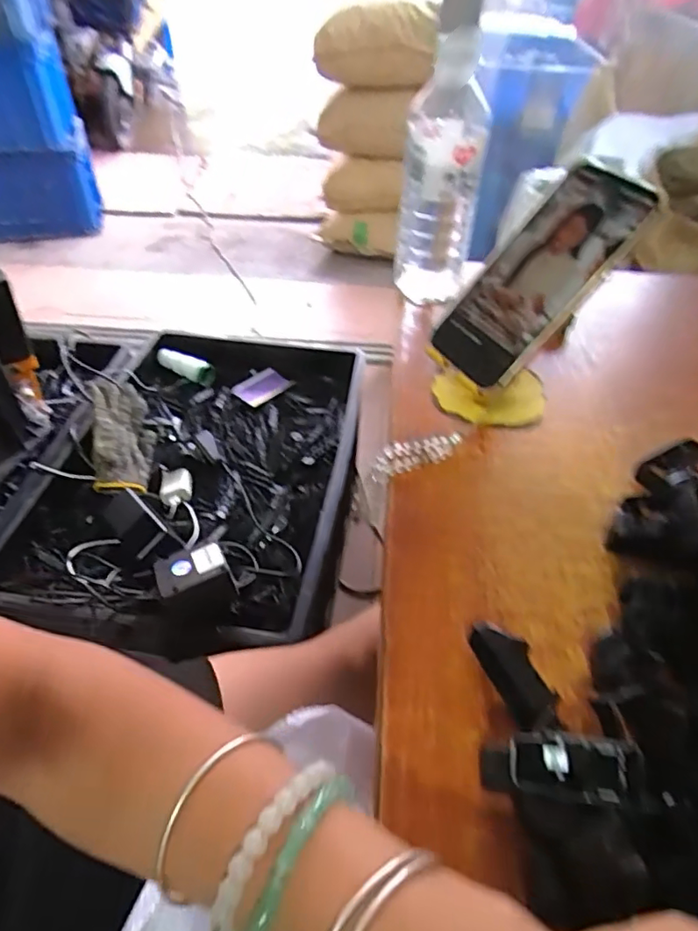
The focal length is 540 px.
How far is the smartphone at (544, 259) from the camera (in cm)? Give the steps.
Opposite edges: (628, 175), (455, 370)
Physical size across the line of sight ≈ 18.7 cm
Size in the image = √((628 − 455)² + (370 − 175)²) = 261 px
Depth = focal length × physical size ÷ size in the image = 540 × 18.7 ÷ 261 = 38.7 cm
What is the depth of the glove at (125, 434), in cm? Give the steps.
Opposite edges: (118, 381), (124, 489)
Physical size across the line of sight ≈ 16.1 cm
Size in the image = √((124 − 118)² + (489 − 381)²) = 108 px
Depth = focal length × physical size ÷ size in the image = 540 × 16.1 ÷ 108 = 80.5 cm
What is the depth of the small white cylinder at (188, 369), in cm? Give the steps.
Opposite edges: (156, 356), (214, 377)
Physical size across the line of sight ≈ 11.3 cm
Size in the image = √((214 − 156)² + (377 − 356)²) = 62 px
Depth = focal length × physical size ÷ size in the image = 540 × 11.3 ÷ 62 = 98.4 cm
